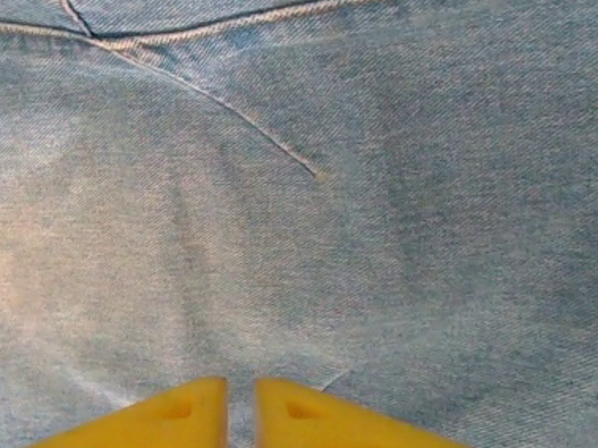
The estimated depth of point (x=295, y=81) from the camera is 198 mm.
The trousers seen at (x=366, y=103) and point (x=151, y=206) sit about 90 mm from each other.
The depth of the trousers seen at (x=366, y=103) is 194 mm.
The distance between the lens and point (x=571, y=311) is 201 mm.
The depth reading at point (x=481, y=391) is 220 mm.
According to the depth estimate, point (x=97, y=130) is 224 mm from the camera.
